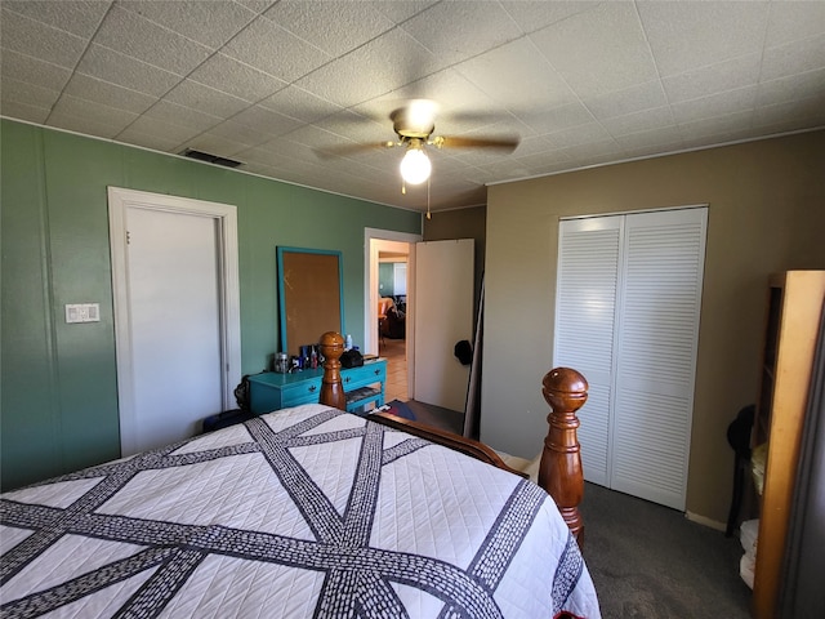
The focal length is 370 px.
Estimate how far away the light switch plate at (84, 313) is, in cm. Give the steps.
Opposite edges: (65, 314), (100, 312)
True size ~ 20.2 cm
Size in the image = sqrt((100 - 65)**2 + (314 - 312)**2) = 35 px
Depth = focal length * true size / size in the image = 370 * 20.2 / 35 = 213.5 cm
